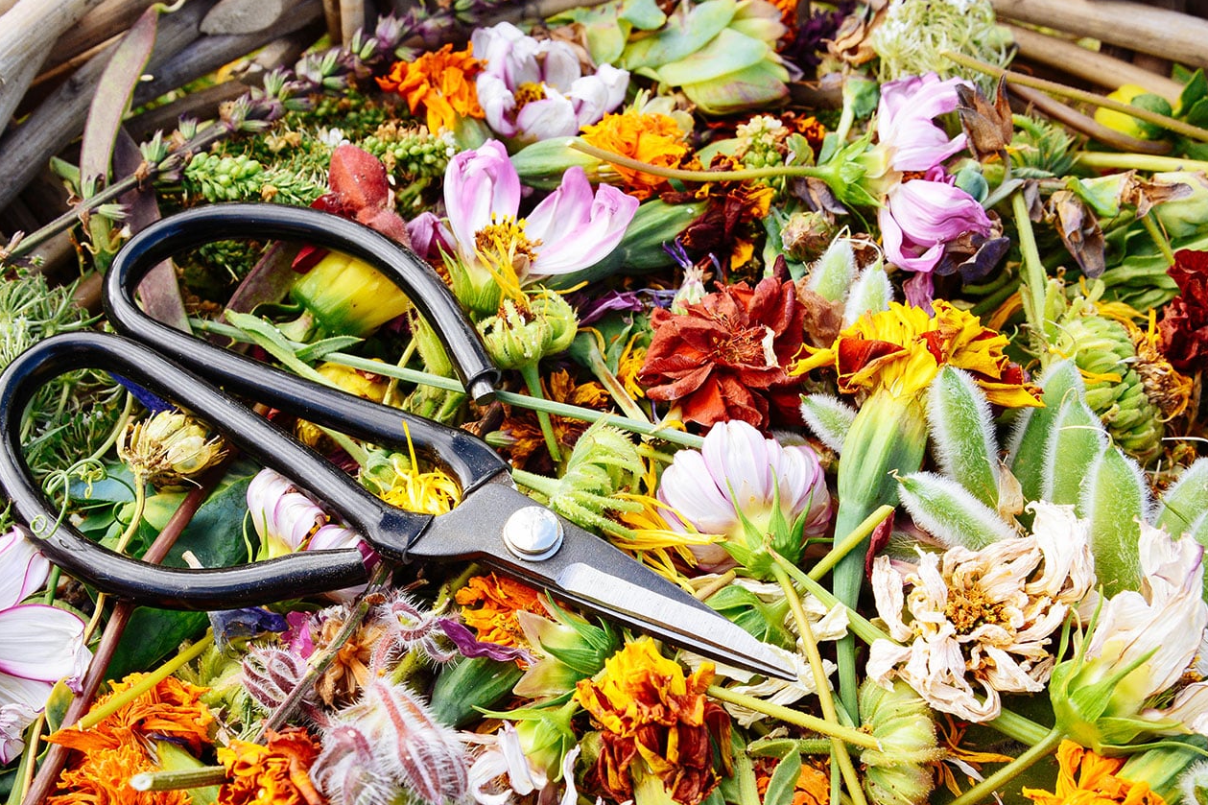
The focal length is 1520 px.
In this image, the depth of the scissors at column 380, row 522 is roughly 0.302 m.
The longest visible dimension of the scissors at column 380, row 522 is 0.167 m.
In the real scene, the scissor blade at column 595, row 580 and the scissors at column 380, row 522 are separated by 0.044 m, point to point.
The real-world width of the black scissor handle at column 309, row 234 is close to 0.043 m.
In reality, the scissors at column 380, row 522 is 0.077 m wide.
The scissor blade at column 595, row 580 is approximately 0.013 m in width.
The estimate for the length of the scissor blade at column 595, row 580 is 0.074 m.
